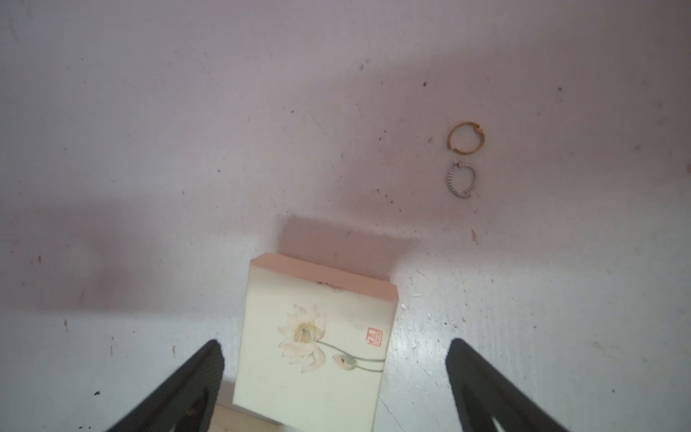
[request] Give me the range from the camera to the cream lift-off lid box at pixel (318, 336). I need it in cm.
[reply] 14.3
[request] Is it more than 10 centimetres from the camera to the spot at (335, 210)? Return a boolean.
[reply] True
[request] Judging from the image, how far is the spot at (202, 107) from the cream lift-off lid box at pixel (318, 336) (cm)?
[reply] 17.9
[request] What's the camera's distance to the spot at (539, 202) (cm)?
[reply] 14.6
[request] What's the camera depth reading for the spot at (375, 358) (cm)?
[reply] 13.4
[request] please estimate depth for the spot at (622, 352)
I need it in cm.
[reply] 14.1
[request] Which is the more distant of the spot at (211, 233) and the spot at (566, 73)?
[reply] spot at (211, 233)
